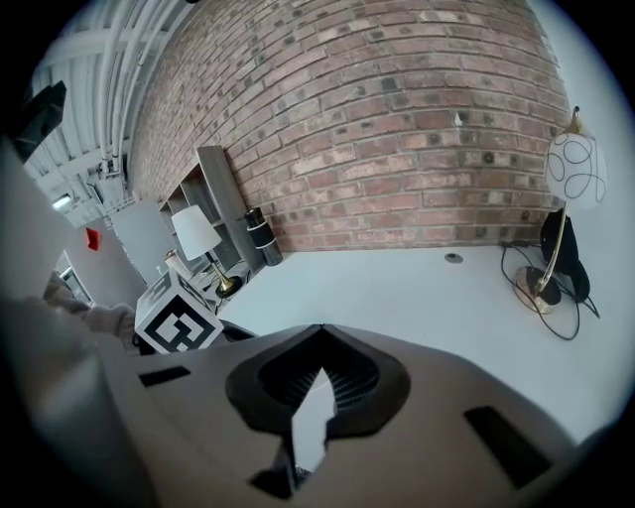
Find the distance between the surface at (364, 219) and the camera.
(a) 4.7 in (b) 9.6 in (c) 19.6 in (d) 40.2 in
(c)
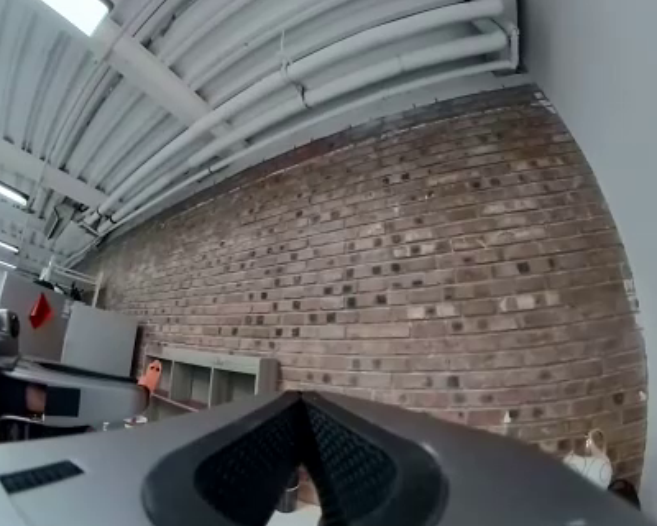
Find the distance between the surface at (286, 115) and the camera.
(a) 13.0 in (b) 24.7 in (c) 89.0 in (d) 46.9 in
(d)
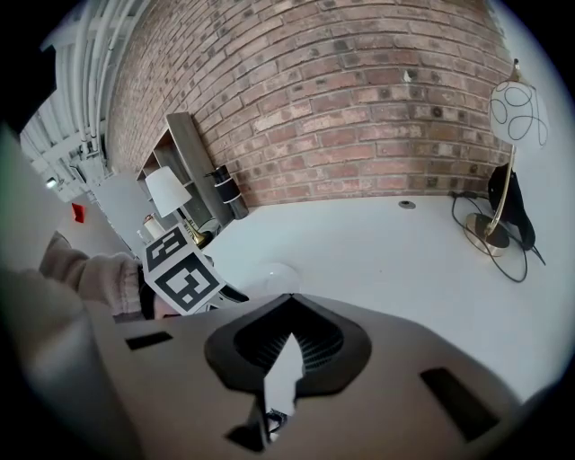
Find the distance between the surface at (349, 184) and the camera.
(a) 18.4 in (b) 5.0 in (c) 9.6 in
(a)
